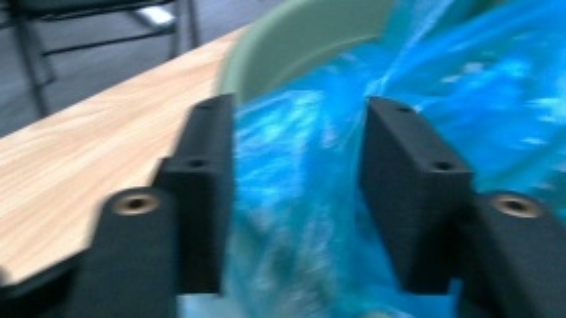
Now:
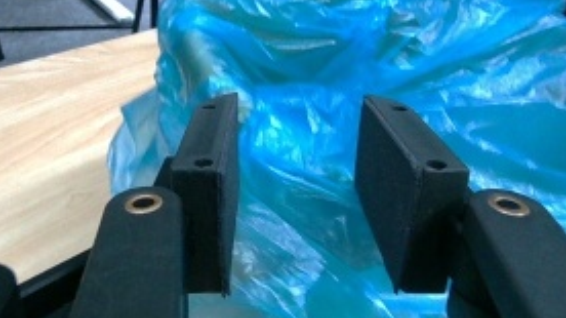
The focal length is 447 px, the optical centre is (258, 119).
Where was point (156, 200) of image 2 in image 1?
on the gripper
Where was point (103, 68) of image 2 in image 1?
[147, 103]
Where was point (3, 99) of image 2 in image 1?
[53, 152]
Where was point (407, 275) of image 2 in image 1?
on the gripper
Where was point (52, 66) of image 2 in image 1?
[97, 108]
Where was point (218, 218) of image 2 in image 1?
on the gripper
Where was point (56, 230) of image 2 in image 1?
hidden
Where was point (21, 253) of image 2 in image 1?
out of view
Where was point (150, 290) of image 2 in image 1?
on the gripper
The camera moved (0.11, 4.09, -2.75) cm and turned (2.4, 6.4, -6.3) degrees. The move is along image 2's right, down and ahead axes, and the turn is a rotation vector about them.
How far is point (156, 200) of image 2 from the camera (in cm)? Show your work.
In image 1: it moves with the camera, so can't triangulate
Depth ≈ 7.0 cm
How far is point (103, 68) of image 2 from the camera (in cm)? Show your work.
In image 1: (147, 103)
Lens distortion: small
With the camera's turn undone = (147, 103) rotated by (-2.4, -6.4, 6.3) degrees = (94, 106)
Disparity in y = 106 - 68 = 38 px
Pixels from centre = 106 - 119 = -13 px
Depth = (focal length * move down - pixels from centre * move ahead) / disparity = (447 * 4.09 - (-13) * (-2.75)) / 38 = (1828.23 - 35.75) / 38 = 1792.48 / 38 = 47.2 cm
